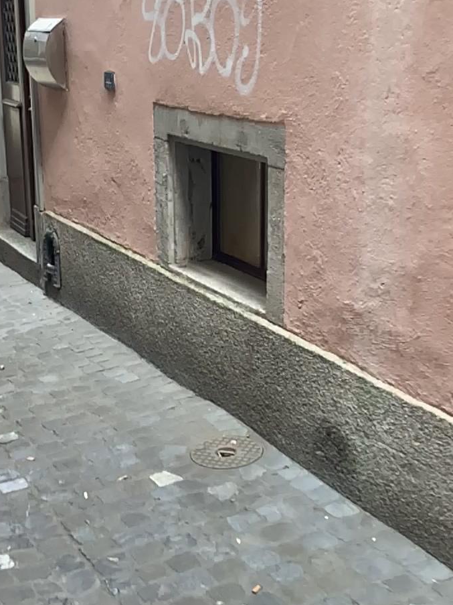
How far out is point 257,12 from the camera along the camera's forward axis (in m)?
3.42

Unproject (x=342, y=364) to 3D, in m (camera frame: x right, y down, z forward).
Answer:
(0.35, 0.19, 3.20)

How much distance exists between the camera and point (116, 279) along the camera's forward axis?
4.77 meters

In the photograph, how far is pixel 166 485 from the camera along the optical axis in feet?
11.2

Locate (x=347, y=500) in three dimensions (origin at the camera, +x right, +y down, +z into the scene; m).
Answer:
(0.36, 0.59, 3.19)

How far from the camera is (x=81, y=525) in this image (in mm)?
3178

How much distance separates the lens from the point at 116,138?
4.60 meters

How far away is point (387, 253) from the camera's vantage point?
2916mm

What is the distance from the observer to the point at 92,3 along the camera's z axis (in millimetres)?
4734

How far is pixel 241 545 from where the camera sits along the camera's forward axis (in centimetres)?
300

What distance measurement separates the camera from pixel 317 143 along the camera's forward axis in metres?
3.18

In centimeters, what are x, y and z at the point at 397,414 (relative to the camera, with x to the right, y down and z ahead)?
(48, 31, 298)
